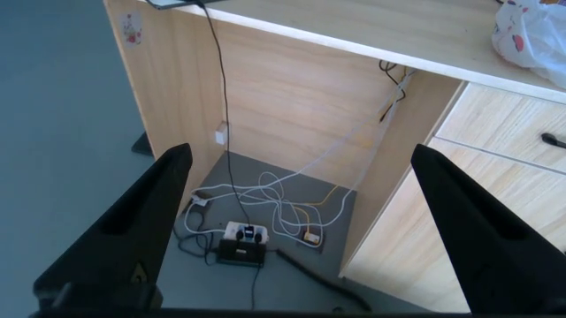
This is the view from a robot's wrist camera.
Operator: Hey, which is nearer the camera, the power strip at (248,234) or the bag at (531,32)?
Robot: bag
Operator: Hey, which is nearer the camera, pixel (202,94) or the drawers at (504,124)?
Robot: drawers at (504,124)
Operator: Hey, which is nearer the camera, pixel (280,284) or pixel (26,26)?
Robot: pixel (280,284)
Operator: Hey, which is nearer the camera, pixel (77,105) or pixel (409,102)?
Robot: pixel (409,102)
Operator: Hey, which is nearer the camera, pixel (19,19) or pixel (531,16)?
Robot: pixel (531,16)
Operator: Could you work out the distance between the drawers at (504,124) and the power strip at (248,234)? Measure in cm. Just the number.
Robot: 96.0
